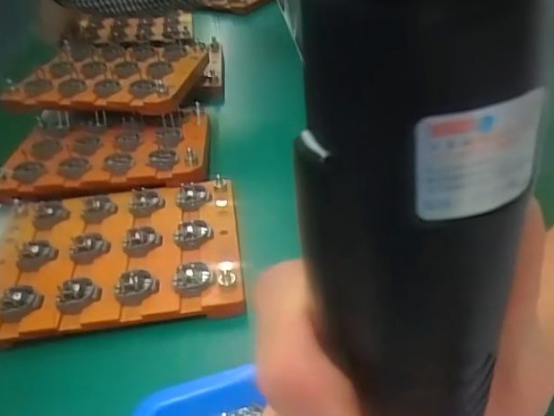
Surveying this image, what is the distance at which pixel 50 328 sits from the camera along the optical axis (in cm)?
33.2

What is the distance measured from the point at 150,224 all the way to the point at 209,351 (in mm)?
121

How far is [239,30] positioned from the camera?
967mm

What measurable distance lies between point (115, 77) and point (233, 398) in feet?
1.331

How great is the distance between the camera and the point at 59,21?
75.6 centimetres

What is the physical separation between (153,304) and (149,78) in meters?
0.301

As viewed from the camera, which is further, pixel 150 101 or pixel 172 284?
pixel 150 101

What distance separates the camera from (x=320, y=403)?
0.328ft

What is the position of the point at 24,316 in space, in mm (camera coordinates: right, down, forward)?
(-171, 73, 343)

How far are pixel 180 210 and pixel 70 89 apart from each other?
9.00 inches

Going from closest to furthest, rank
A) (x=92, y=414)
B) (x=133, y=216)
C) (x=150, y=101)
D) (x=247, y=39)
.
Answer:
(x=92, y=414) < (x=133, y=216) < (x=150, y=101) < (x=247, y=39)

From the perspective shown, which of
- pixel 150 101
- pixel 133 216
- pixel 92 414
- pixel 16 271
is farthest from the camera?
pixel 150 101

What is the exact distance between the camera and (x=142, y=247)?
0.388 metres

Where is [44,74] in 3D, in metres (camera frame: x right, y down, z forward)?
(-0.260, -0.149, 0.572)

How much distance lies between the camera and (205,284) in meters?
0.347

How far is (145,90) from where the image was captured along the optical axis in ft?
1.731

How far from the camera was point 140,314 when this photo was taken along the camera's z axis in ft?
1.108

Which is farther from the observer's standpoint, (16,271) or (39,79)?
(39,79)

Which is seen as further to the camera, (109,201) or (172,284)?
(109,201)

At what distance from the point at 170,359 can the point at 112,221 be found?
0.136 meters

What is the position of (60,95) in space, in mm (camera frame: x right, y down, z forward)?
(-231, -120, 545)

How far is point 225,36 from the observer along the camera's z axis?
95.4 cm

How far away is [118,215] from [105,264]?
0.061 metres
